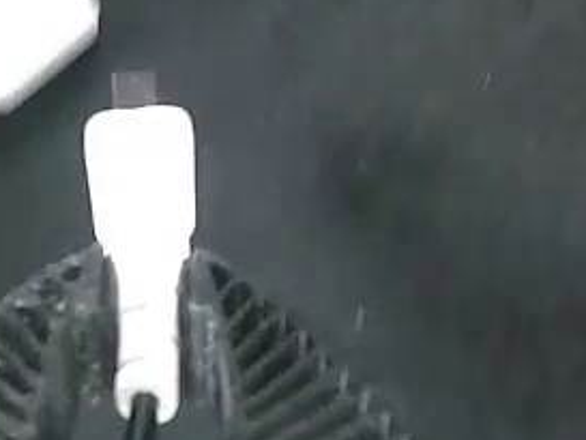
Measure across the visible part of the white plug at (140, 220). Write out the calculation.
True span ≈ 3.7 cm
Edge pixels: (140, 108), (140, 393)
Apparent span = 393 − 108 = 285 px
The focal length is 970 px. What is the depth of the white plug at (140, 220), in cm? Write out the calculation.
Distance = focal length × true span / apparent span = 970 × 3.7 / 285 = 12.6 cm
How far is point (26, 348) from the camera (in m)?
0.108
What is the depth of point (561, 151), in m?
0.209
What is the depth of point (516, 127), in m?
0.208
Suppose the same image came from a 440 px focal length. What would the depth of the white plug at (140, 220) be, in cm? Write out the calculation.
Distance = focal length × true span / apparent span = 440 × 3.7 / 285 = 5.7 cm
